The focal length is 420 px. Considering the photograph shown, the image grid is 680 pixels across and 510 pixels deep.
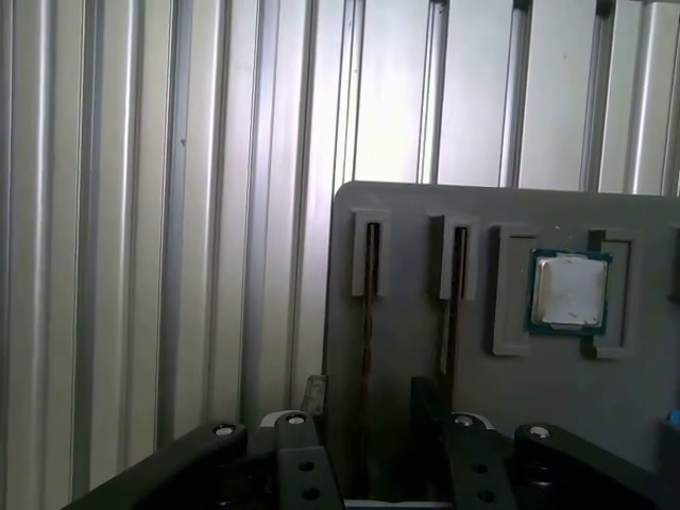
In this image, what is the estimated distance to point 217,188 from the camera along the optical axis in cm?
19.6

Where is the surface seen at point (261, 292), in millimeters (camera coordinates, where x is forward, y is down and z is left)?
(199, 16, 37)

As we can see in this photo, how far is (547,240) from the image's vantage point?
0.189 meters

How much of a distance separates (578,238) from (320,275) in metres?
0.120

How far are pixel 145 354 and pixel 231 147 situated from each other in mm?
106

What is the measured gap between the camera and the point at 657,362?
0.644 ft

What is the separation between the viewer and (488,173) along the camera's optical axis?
0.645ft

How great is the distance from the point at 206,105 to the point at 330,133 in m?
0.059

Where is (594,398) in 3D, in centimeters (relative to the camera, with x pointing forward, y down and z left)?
(19.7, 6.6, -12.0)

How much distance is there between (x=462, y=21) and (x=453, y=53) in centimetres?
1.5

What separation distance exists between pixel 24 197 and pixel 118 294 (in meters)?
0.063

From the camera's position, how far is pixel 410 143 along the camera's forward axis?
19.6 centimetres

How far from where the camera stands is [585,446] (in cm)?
9.9

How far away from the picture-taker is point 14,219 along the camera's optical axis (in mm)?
194

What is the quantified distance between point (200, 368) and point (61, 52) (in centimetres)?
16.0

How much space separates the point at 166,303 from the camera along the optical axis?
0.198 m

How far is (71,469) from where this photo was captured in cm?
20.0

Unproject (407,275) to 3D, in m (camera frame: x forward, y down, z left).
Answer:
(0.191, 0.007, -0.030)
